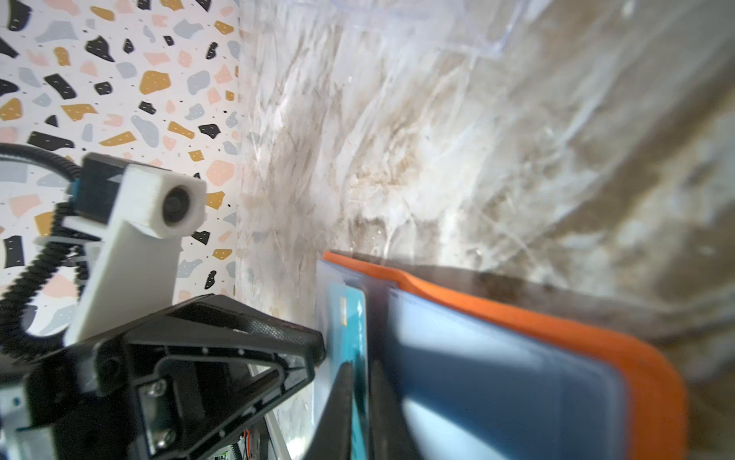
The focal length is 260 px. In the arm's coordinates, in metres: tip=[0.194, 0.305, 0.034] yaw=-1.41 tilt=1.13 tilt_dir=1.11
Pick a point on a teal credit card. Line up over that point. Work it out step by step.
Teal credit card: pixel (348, 334)
Where the gripper would land: (401, 364)
Gap right in the picture ~ -0.015 m
Gap up in the picture ~ 0.009 m
Picture right, in the arm's axes = (cos(yaw), sin(yaw)) = (cos(-1.41), sin(-1.41)) = (0.160, -0.987)
Picture up, in the arm's axes = (-sin(yaw), cos(yaw)) = (0.987, 0.160)
Move = gap right * picture right + gap up * picture up = -0.015 * (0.160, -0.987) + 0.009 * (0.987, 0.160) = (0.006, 0.016) m
Goal = tip + move = (0.194, 0.305) + (0.006, 0.016) = (0.200, 0.321) m
Length of the move = sqrt(0.006**2 + 0.016**2) = 0.017 m
Lined up before the move (within 0.02 m)? 0.017 < 0.02, so yes
